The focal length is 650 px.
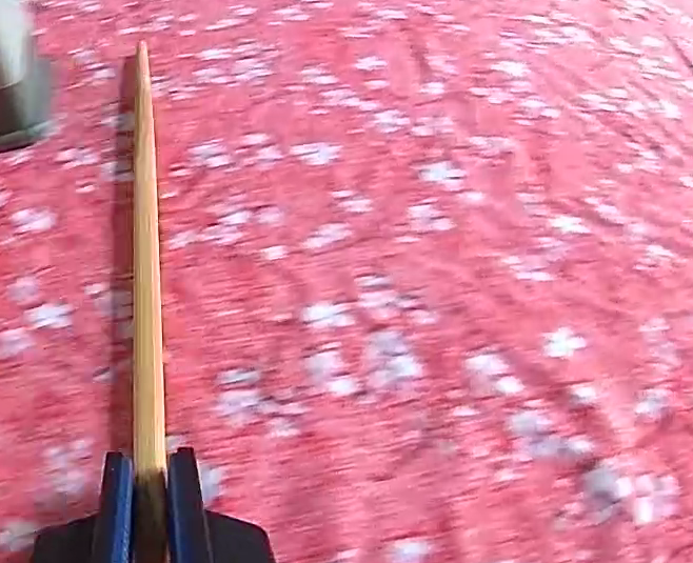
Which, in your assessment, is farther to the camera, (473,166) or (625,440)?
(473,166)

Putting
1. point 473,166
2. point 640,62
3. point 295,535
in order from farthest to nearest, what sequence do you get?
point 640,62
point 473,166
point 295,535

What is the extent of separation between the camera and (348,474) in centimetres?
13.1

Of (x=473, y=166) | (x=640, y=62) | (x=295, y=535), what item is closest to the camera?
(x=295, y=535)

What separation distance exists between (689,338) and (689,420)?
0.03 meters

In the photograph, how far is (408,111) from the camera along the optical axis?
0.22 metres

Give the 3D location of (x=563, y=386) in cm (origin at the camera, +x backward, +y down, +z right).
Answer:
(-14.7, 2.3, 5.3)

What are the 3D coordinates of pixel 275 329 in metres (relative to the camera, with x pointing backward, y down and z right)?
(-0.154, 0.011, -0.017)

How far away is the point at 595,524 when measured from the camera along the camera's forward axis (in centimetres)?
12.5

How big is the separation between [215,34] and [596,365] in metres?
0.19

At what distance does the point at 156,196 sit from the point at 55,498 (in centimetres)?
9.3

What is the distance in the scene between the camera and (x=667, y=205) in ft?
0.63

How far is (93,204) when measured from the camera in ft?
0.60

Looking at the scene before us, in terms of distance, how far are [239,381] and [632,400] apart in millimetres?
95

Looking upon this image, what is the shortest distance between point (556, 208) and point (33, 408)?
6.07 inches

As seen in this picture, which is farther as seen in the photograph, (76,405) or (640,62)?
(640,62)

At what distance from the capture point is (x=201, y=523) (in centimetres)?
8.7

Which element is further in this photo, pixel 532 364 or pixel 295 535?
pixel 532 364

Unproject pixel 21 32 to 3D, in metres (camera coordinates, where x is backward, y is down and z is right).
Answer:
(-0.196, -0.090, -0.108)

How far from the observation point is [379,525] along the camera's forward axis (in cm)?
12.4

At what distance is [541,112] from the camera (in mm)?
221

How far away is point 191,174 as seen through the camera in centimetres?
19.1

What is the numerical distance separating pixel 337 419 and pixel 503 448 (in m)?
0.04
